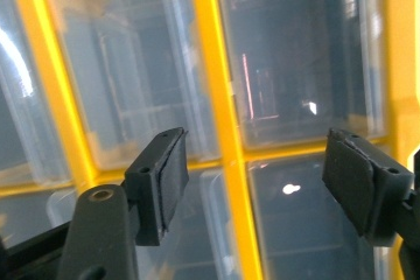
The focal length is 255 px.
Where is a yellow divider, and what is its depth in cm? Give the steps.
Pixel: (222, 87)
Opposite edges: (218, 141), (240, 137)
Size in the image = √((240 - 218)² + (141 - 137)²) = 22 px
Real size ≈ 1.3 cm
Depth = focal length · real size / size in the image = 255 · 1.3 / 22 = 15.1 cm
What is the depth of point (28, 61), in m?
0.138
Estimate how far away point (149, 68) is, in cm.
14.8
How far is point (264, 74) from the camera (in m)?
0.148
